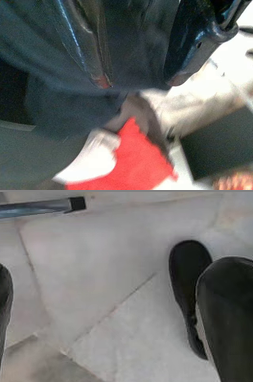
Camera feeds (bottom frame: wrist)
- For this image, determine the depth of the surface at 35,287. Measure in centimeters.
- 60.7 cm
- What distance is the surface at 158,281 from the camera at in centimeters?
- 60.6 cm
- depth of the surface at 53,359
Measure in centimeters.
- 62.1 cm
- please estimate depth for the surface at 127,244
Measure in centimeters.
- 59.9 cm
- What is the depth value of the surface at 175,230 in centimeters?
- 59.6 cm
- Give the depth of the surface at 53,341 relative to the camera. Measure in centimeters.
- 61.7 cm
